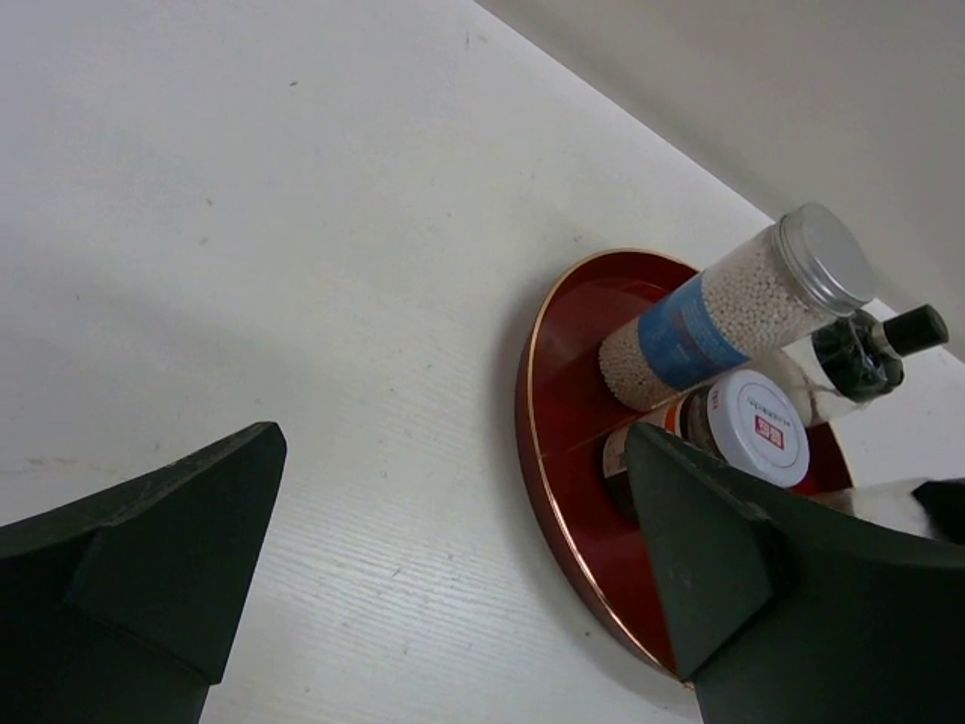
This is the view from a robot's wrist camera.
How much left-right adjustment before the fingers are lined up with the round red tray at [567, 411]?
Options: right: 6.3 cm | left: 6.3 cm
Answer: right: 6.3 cm
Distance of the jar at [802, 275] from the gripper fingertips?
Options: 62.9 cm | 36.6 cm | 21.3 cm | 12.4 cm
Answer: 21.3 cm
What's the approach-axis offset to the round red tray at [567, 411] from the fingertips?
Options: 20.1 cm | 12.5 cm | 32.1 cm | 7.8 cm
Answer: 12.5 cm
